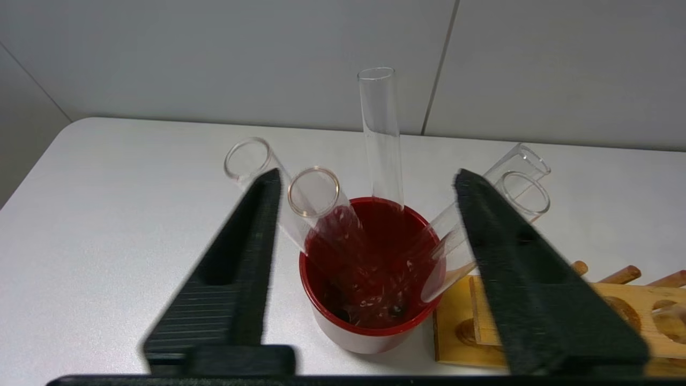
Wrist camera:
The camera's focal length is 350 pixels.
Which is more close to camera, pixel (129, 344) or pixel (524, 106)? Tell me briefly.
Pixel (129, 344) is closer to the camera.
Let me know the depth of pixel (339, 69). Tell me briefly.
Roughly 31.4 cm.
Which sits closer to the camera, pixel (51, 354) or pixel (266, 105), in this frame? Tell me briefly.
Pixel (51, 354), by the look of it.
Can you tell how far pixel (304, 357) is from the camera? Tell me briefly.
I'd estimate 24.9 cm.
